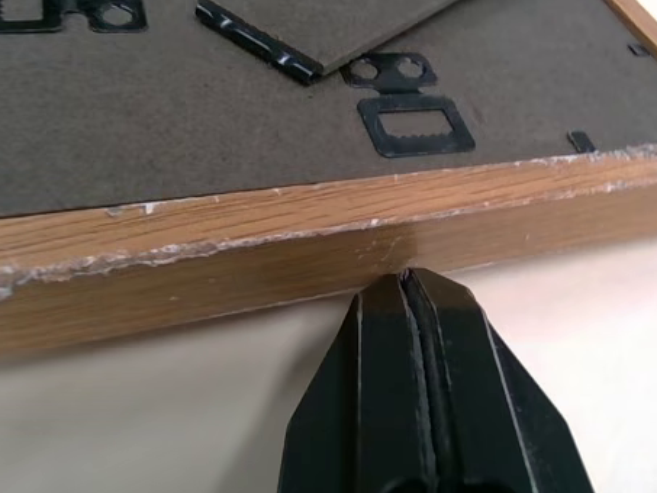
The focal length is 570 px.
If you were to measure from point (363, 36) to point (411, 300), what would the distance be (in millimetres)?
63

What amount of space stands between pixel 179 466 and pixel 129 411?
0.012m

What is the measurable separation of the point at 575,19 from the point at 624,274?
72 mm

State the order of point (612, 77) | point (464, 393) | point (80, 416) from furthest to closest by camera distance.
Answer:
1. point (612, 77)
2. point (80, 416)
3. point (464, 393)

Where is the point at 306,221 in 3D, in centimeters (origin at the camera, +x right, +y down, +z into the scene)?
(-0.3, -0.4, 8.5)

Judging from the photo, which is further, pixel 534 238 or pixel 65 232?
pixel 534 238

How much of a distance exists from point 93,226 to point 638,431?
10.4cm

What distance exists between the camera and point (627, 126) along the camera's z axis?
12.4 centimetres

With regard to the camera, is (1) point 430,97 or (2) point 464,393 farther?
(1) point 430,97

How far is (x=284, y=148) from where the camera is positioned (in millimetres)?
102

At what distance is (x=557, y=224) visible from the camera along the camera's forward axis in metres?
0.108

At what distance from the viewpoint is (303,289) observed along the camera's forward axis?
3.69 inches

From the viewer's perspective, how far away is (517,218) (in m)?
0.103

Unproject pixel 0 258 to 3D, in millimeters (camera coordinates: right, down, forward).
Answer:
(-41, 1, 73)

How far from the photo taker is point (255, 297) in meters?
0.093

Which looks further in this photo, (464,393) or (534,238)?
(534,238)

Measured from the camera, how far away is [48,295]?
0.247 feet

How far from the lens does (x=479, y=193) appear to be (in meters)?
0.099

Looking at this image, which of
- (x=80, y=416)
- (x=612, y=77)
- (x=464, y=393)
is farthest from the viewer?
(x=612, y=77)

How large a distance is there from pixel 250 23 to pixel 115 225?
5.8cm

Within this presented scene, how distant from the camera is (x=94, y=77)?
0.333ft

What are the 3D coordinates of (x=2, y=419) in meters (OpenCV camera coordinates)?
(-0.050, 0.027, 0.091)

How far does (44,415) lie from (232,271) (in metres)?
0.039
